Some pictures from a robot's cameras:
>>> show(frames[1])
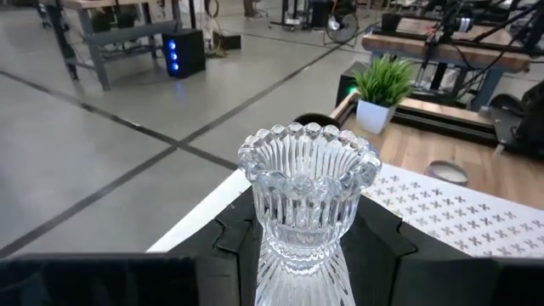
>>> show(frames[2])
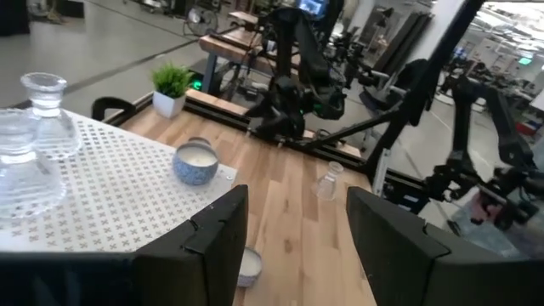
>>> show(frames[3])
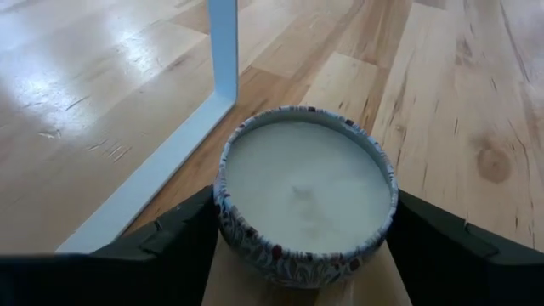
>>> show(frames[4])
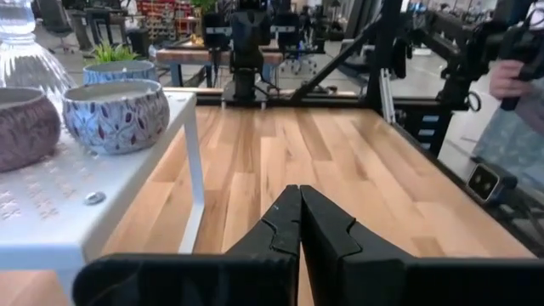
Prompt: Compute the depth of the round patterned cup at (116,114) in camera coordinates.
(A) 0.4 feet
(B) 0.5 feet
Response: (B)

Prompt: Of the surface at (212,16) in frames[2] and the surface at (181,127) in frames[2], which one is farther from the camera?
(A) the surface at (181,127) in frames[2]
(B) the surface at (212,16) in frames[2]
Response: (B)

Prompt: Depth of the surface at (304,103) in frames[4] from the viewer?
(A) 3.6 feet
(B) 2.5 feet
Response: (B)

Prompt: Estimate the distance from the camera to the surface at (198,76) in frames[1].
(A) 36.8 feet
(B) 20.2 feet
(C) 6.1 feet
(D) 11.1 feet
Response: (D)

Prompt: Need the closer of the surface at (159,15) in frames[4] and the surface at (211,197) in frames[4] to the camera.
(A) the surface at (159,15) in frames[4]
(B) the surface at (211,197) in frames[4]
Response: (B)

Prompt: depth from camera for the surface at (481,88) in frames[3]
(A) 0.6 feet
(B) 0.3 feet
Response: (A)

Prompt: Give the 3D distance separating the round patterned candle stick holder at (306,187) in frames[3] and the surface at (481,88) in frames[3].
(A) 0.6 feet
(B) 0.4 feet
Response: (A)

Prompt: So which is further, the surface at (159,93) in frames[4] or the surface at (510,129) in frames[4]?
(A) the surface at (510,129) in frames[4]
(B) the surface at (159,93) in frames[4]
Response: (A)

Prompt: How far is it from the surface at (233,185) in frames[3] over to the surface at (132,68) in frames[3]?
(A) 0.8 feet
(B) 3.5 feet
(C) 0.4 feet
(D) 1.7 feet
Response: (C)

